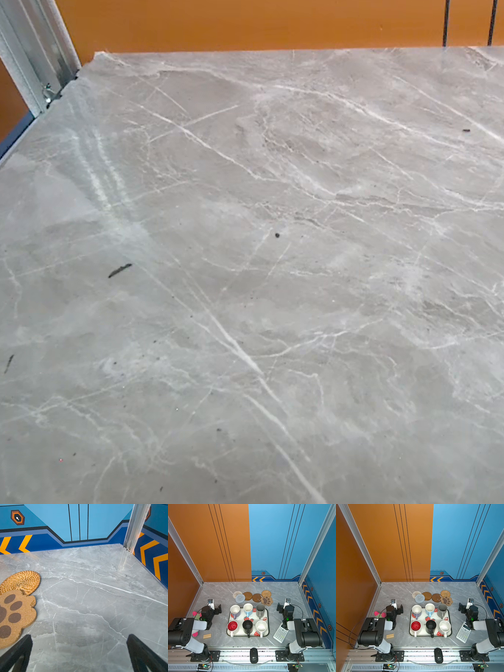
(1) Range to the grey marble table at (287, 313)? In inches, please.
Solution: 8.8 inches
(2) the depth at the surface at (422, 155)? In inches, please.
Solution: 11.2 inches
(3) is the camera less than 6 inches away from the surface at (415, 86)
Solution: no
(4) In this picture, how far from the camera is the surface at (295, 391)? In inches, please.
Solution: 7.7 inches
